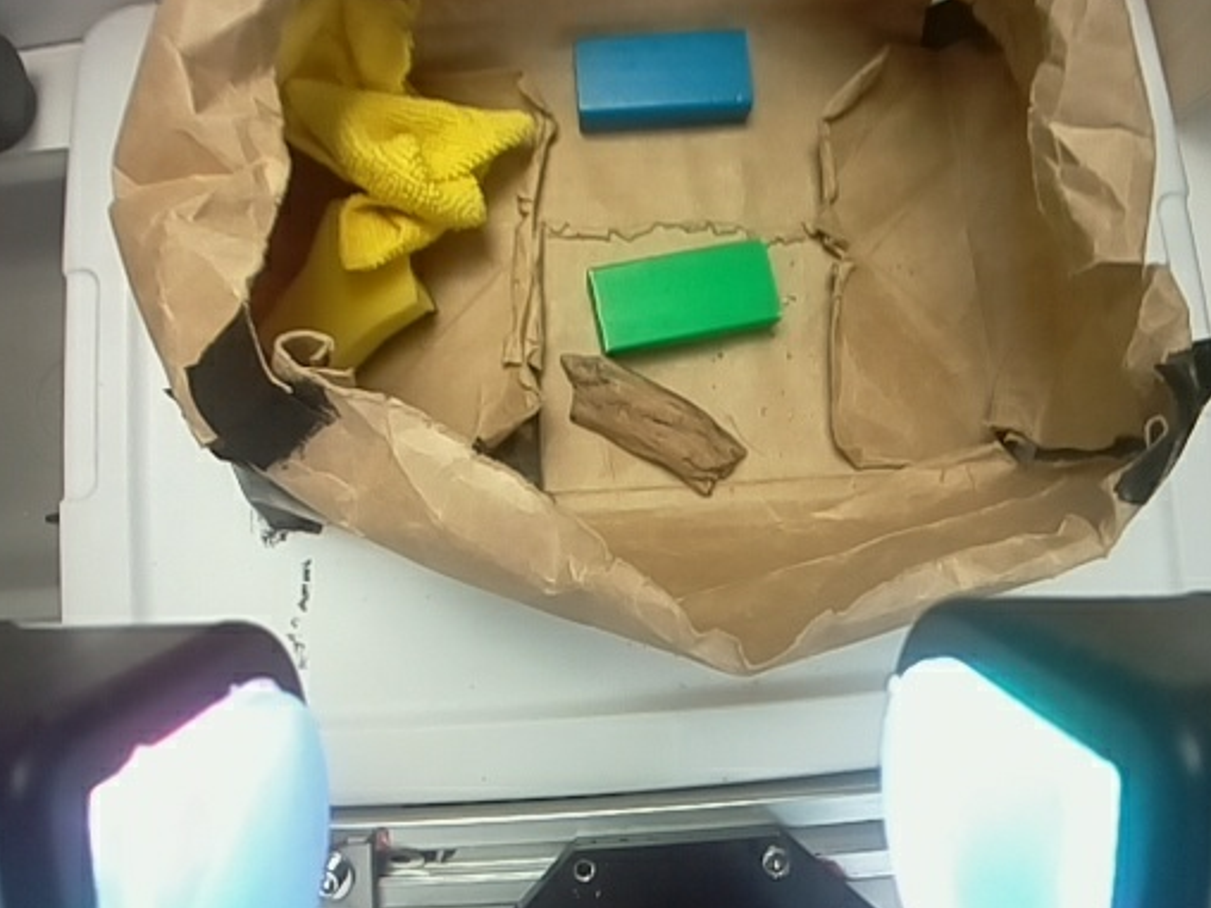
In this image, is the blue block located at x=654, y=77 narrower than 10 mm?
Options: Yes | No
No

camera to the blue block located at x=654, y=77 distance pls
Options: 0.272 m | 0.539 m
0.272 m

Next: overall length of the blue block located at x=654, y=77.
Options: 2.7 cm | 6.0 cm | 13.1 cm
6.0 cm

